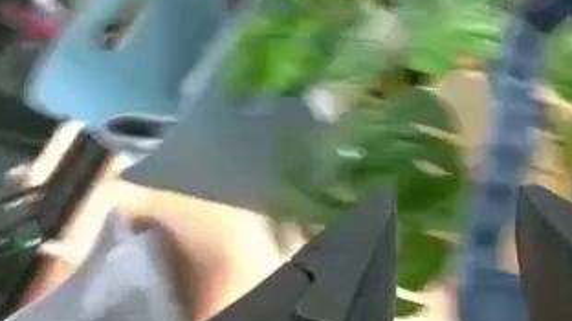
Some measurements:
### The surface at (448, 41) vs the surface at (63, 312), which is nearer the lens?
the surface at (448, 41)

### How long would a straight line from the surface at (63, 312) to the surface at (114, 8) be?
approx. 261 millimeters

### Quick one: depth of the surface at (114, 8)?
approx. 544 millimeters

